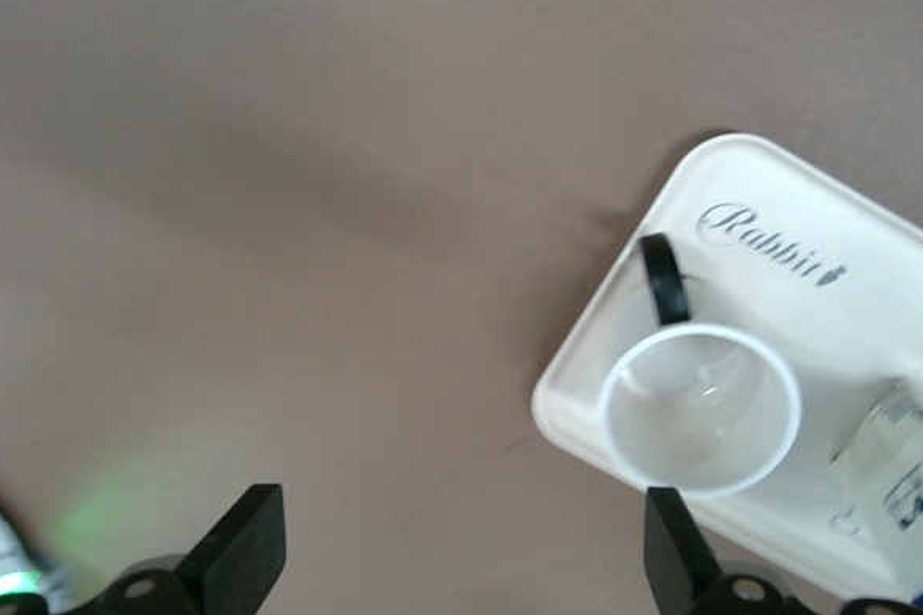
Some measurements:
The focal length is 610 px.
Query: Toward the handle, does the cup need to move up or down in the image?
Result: Up
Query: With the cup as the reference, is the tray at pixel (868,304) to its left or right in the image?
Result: Right
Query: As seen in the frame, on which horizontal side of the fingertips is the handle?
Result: Right
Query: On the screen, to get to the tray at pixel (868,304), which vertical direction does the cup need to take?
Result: Up
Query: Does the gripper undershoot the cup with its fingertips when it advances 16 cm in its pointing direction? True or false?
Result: True
